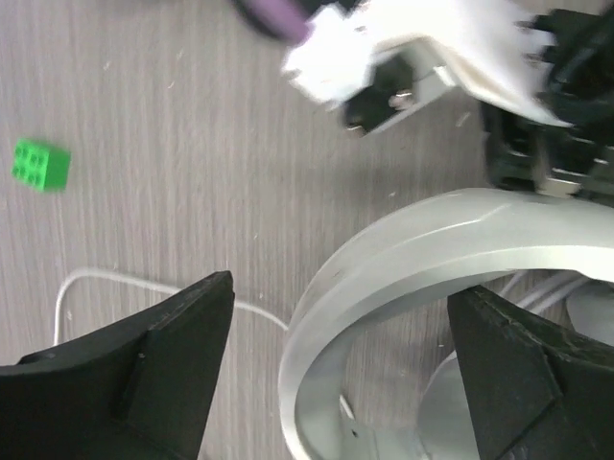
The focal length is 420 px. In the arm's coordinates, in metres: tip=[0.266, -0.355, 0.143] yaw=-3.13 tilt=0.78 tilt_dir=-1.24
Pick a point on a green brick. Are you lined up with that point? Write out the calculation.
Green brick: pixel (42, 160)
Going straight down, the gripper lands at: (339, 282)
Error right in the image ≈ -0.269 m
Error up in the image ≈ 0.049 m
Image right, in the arm's axes = (cos(yaw), sin(yaw)) = (cos(-3.13), sin(-3.13)) = (-1.000, -0.012)
Image up, in the arm's axes = (-sin(yaw), cos(yaw)) = (0.012, -1.000)
Move = error right · image right + error up · image up = -0.269 · (-1.000, -0.012) + 0.049 · (0.012, -1.000) = (0.270, -0.046) m
New position = tip + move = (0.266, -0.355) + (0.270, -0.046) = (0.536, -0.401) m
Length of the move = √(0.270² + (-0.046)²) = 0.274 m
Lined up (within 0.02 m)? 0.274 ≥ 0.02, so no
